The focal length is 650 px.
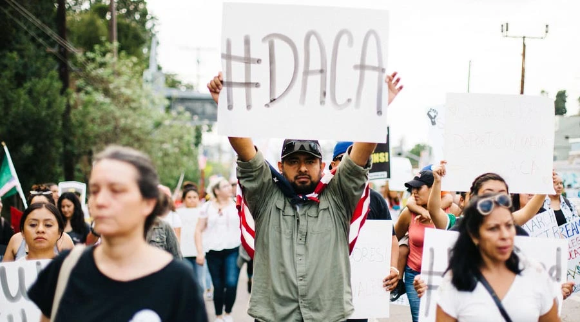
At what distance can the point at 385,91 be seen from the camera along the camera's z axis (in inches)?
138

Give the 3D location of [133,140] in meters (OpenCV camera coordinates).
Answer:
(-5.93, -0.77, 24.55)

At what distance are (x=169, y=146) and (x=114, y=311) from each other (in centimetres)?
2498

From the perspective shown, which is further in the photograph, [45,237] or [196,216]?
[196,216]

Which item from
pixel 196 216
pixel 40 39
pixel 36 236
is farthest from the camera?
pixel 40 39

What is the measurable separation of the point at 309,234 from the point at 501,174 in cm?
179

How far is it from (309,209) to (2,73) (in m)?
12.2

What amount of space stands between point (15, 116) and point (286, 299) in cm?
1170

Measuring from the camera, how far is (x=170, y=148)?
27.0 metres

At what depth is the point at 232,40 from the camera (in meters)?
3.49

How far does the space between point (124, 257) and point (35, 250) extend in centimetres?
277

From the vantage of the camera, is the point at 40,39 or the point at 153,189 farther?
the point at 40,39

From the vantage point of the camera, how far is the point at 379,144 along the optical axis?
7621mm

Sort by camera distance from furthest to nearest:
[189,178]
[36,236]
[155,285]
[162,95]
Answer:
1. [189,178]
2. [162,95]
3. [36,236]
4. [155,285]

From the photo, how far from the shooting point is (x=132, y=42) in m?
36.8

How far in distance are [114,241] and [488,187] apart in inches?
95.6

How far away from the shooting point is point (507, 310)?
2.99 m

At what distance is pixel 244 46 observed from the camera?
11.5 ft

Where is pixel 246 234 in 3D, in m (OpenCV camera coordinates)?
(-0.25, 0.42, 3.76)

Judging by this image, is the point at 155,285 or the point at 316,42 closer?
the point at 155,285

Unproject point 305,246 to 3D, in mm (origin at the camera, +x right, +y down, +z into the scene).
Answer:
(86, 465, 3537)

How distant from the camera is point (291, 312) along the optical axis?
346cm

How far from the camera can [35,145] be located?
14.4 metres
